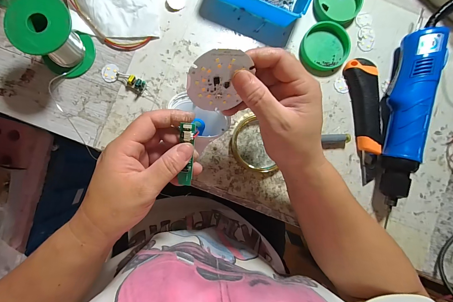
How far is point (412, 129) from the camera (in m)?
0.294
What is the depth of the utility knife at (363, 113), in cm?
32.5
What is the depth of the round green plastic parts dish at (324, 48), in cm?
33.0
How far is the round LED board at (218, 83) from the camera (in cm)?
20.8
